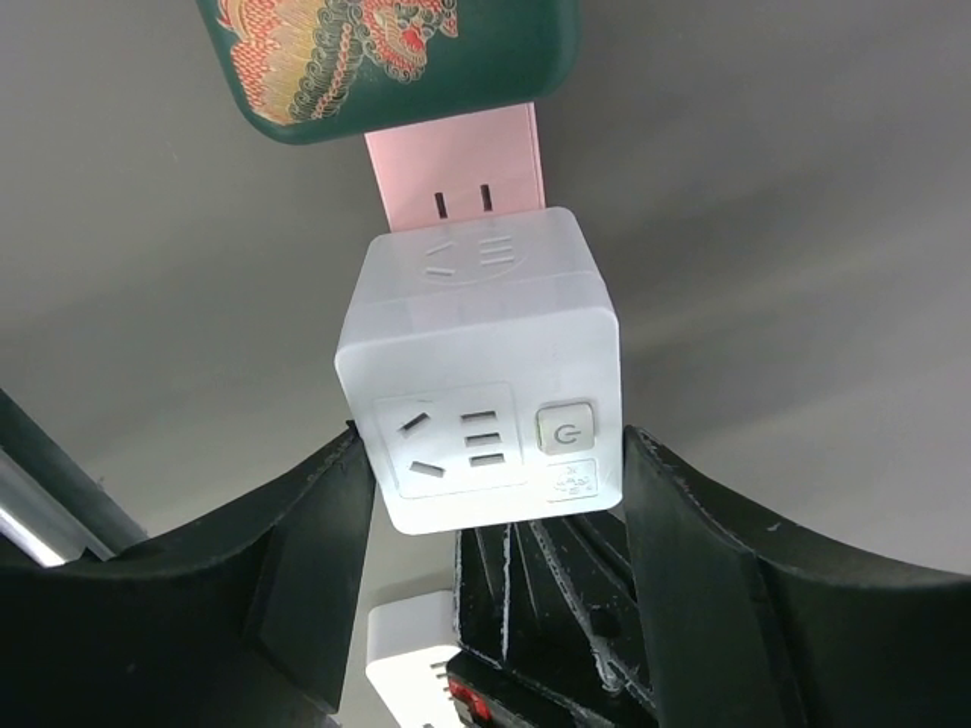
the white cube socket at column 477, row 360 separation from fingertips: 3.3 centimeters.
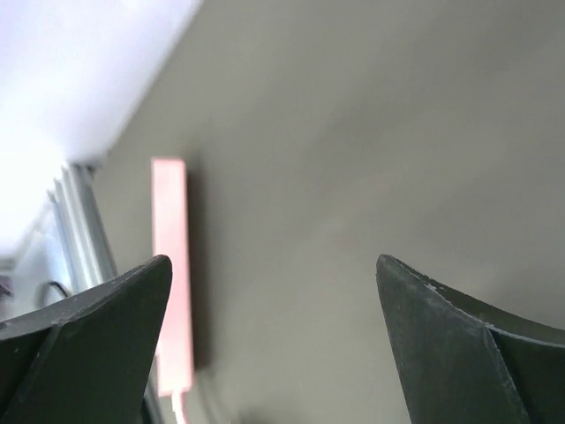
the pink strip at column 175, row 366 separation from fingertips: 19.5 centimeters.
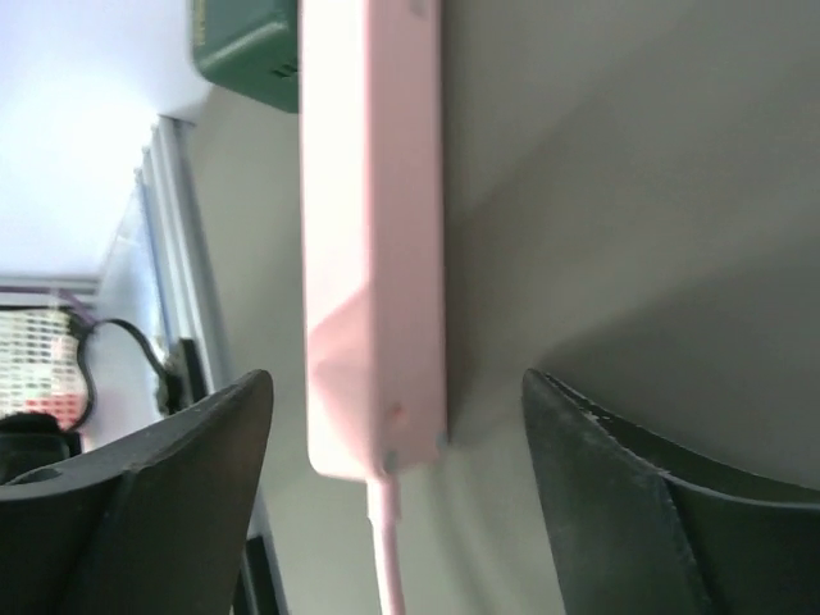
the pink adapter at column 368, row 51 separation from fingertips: 9.5 centimeters.
